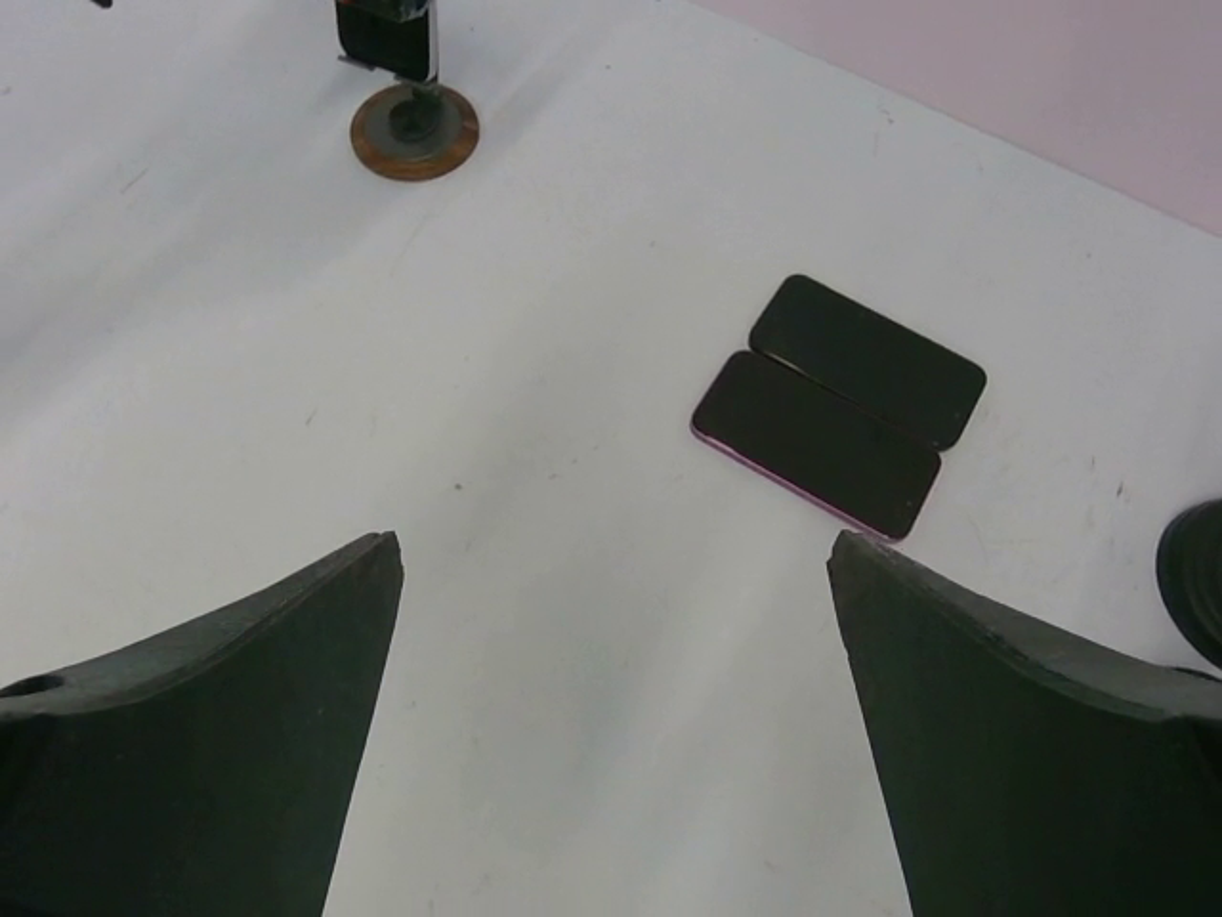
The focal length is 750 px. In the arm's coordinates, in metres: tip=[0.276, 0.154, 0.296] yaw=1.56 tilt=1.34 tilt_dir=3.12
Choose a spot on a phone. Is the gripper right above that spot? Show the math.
Phone: at (766, 415)
Where the gripper would land: (602, 719)
Offset right in the image ~ 0.099 m
Offset up in the image ~ 0.175 m
Image right, in the arm's axes = (cos(yaw), sin(yaw)) = (cos(1.56), sin(1.56)) = (0.011, 1.000)
Image up, in the arm's axes = (-sin(yaw), cos(yaw)) = (-1.000, 0.011)
Move = offset right * image right + offset up * image up = 0.099 * (0.011, 1.000) + 0.175 * (-1.000, 0.011) = (-0.174, 0.101) m
New position = tip + move = (0.276, 0.154) + (-0.174, 0.101) = (0.102, 0.255) m
Distance to move = sqrt((-0.174)**2 + 0.101**2) = 0.201 m
Lined up (within 0.02 m)? 0.201 >= 0.02, so no
